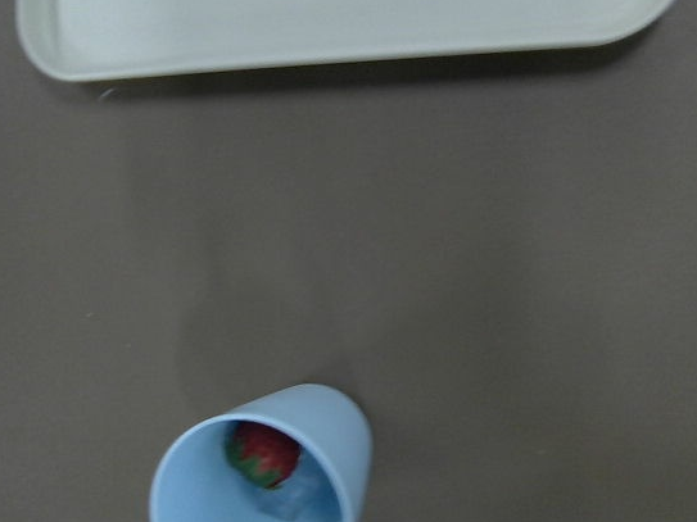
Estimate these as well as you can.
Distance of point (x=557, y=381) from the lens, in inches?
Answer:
~10.2 in.
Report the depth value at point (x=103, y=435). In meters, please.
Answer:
~0.313 m.
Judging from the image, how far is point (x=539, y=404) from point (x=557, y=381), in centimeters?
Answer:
~1.3 cm.
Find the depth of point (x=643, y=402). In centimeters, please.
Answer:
~25.0 cm.
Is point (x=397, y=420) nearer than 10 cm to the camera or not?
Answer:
No.
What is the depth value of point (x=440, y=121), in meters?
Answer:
~0.266 m.
